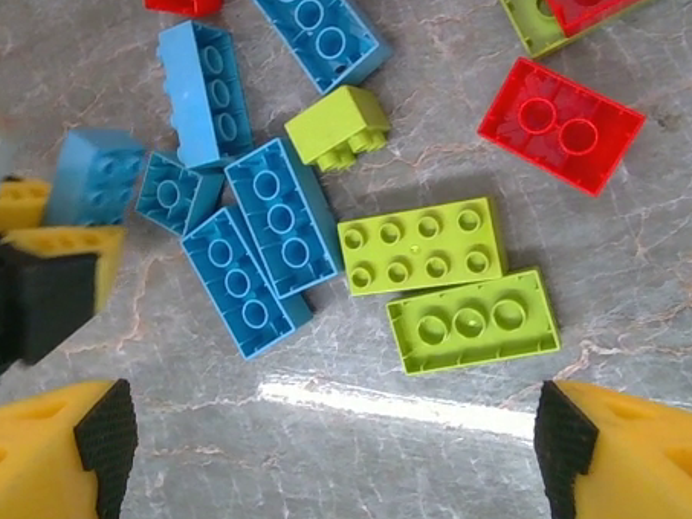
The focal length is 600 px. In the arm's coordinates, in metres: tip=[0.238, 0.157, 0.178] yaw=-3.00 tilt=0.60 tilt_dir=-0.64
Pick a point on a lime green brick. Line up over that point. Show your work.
Lime green brick: at (497, 318)
Where the gripper would land: (504, 260)
Error right in the image ≈ -0.004 m
Error up in the image ≈ -0.025 m
Image right, in the arm's axes = (cos(yaw), sin(yaw)) = (cos(-3.00), sin(-3.00)) = (-0.990, -0.141)
Image up, in the arm's axes = (-sin(yaw), cos(yaw)) = (0.141, -0.990)
Move = error right * image right + error up * image up = -0.004 * (-0.990, -0.141) + (-0.025) * (0.141, -0.990) = (0.000, 0.025) m
New position = tip + move = (0.238, 0.157) + (0.000, 0.025) = (0.238, 0.182) m
Length of the move = sqrt(0.000^2 + 0.025^2) = 0.025 m
Lined up before the move (within 0.02 m)? 0.025 >= 0.02, so no
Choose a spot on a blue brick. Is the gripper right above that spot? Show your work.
Blue brick: at (303, 0)
Where the gripper would land: (504, 260)
Error right in the image ≈ -0.082 m
Error up in the image ≈ 0.105 m
Image right, in the arm's axes = (cos(yaw), sin(yaw)) = (cos(-3.00), sin(-3.00)) = (-0.990, -0.141)
Image up, in the arm's axes = (-sin(yaw), cos(yaw)) = (0.141, -0.990)
Move = error right * image right + error up * image up = -0.082 * (-0.990, -0.141) + 0.105 * (0.141, -0.990) = (0.096, -0.092) m
New position = tip + move = (0.238, 0.157) + (0.096, -0.092) = (0.334, 0.065) m
Length of the move = sqrt(0.096^2 + (-0.092)^2) = 0.133 m
Lined up (within 0.02 m)? 0.133 >= 0.02, so no
